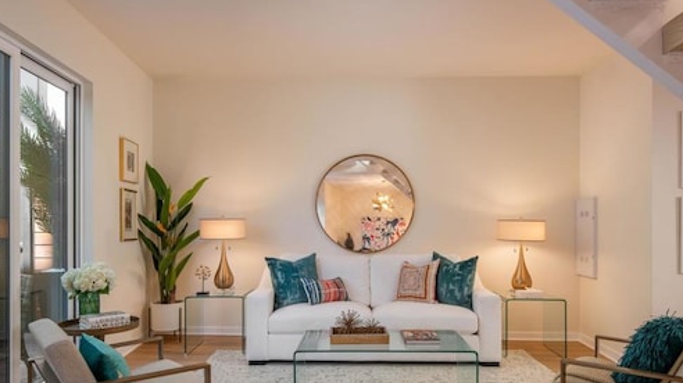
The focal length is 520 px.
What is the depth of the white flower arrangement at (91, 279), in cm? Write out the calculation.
Endpoints: (61, 281), (114, 277)
Actual size: about 33.3 cm
Size in the image = sqrt((114 - 61)^2 + (281 - 277)^2) = 53 px
Depth = focal length * actual size / size in the image = 520 * 33.3 / 53 = 326.7 cm
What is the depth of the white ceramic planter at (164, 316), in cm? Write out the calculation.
Endpoints: (149, 317), (182, 317)
Actual size: about 31.7 cm
Size in the image = 182 - 149 = 33 px
Depth = focal length * actual size / size in the image = 520 * 31.7 / 33 = 499.5 cm
